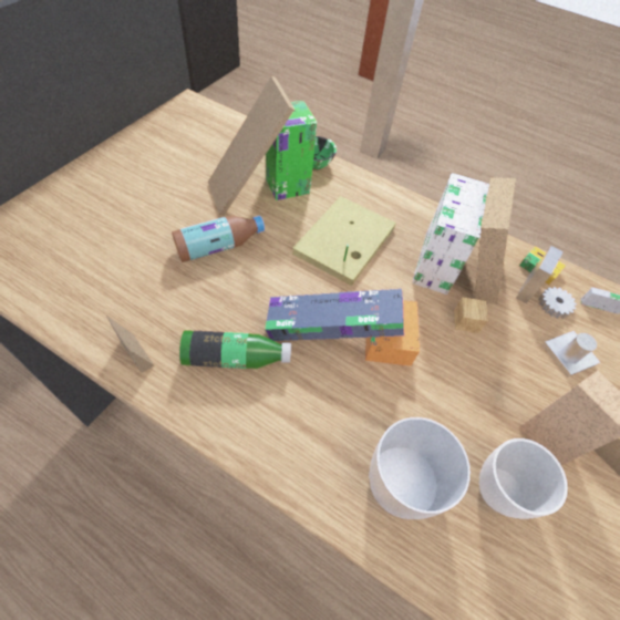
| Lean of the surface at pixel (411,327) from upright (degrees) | 90 |
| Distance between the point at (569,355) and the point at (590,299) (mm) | 153 |
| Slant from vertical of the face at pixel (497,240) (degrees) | 0 |
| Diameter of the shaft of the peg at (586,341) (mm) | 32 |
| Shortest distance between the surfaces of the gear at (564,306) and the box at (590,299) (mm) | 23 |
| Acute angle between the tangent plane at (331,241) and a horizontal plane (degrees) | 0 |
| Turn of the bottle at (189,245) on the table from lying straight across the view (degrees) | 26 |
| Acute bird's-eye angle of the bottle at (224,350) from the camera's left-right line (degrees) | 1 |
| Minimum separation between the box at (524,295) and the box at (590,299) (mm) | 80 |
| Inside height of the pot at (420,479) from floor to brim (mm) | 96 |
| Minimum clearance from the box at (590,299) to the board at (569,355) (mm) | 81 |
